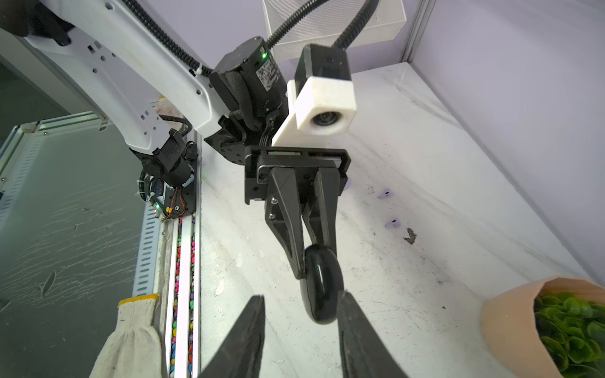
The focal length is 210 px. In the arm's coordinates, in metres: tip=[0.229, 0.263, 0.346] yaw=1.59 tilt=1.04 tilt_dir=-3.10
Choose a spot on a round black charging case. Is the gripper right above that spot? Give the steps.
Round black charging case: at (322, 287)
Where the gripper would land: (304, 321)
Gap right in the image ≈ 0.015 m
Gap up in the image ≈ 0.012 m
Image right, in the arm's axes = (cos(yaw), sin(yaw)) = (cos(1.59), sin(1.59)) = (-0.019, 1.000)
Image up, in the arm's axes = (-sin(yaw), cos(yaw)) = (-1.000, -0.019)
Move = gap right × image right + gap up × image up = 0.015 × (-0.019, 1.000) + 0.012 × (-1.000, -0.019) = (-0.012, 0.015) m
Goal = tip + move = (0.229, 0.263) + (-0.012, 0.015) = (0.217, 0.278) m
Length of the move = √((-0.012)² + 0.015²) = 0.019 m
Lined up (within 0.02 m)? 0.019 < 0.02, so yes
